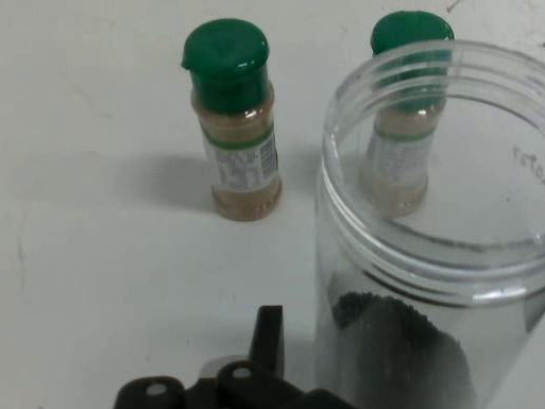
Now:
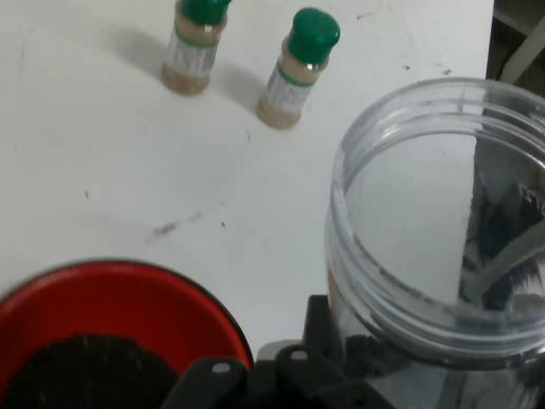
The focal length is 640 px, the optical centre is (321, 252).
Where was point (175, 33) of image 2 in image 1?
[208, 141]
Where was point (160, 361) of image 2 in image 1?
out of view
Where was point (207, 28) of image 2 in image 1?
[249, 113]
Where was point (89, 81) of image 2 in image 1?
[122, 253]
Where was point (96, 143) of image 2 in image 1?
[154, 345]
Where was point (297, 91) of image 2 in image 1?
[414, 148]
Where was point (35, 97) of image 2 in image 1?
[53, 309]
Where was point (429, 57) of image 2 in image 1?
out of view
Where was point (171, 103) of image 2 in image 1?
[241, 237]
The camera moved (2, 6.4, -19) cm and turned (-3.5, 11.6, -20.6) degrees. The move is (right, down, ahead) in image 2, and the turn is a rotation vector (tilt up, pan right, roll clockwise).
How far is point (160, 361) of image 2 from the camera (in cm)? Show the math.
In image 1: out of view, so can't triangulate
Estimated depth ~ 40.6 cm
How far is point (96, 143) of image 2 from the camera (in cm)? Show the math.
In image 1: (154, 345)
Lens distortion: small
With the camera's turn undone = (154, 345) rotated by (3.5, -11.6, 20.6) degrees = (-8, 218)
Parallax in x = -8 - 96 = -104 px
Pixels from centre = -8 - 321 = -329 px
Depth = (focal length * move right - pixels from centre * move ahead) / parallax = (640 * 2 - (-329) * (-19)) / (-104) = (1280 - 6251) / (-104) = -4971 / (-104) = 47.8 cm
